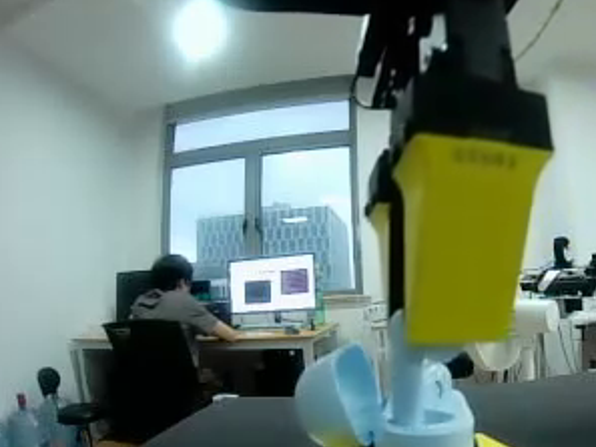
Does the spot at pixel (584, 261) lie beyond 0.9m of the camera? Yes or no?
yes
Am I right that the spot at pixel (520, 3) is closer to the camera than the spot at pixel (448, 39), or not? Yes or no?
no
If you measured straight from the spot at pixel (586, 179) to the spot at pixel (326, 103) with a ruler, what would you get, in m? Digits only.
1.99
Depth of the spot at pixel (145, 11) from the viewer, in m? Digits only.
2.11
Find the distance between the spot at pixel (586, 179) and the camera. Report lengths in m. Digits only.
2.36
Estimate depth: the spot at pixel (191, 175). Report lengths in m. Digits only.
3.44
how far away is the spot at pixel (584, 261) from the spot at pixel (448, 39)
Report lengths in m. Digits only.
2.88
